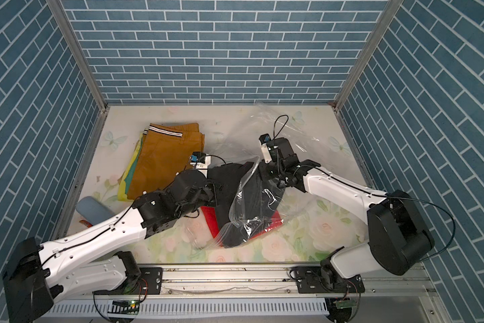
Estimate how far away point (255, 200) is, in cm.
83.0
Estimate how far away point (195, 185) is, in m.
0.54
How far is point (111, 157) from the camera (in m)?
1.05
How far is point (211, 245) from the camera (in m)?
0.76
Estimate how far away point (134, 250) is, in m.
0.81
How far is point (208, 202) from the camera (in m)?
0.66
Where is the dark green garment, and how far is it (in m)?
(128, 182), 0.877 m
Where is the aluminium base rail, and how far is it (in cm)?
(198, 288), 74.4 cm
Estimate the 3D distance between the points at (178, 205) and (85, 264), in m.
0.20
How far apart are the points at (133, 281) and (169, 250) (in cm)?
17.8
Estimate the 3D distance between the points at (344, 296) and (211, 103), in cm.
91.9
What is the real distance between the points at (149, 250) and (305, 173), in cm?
55.8
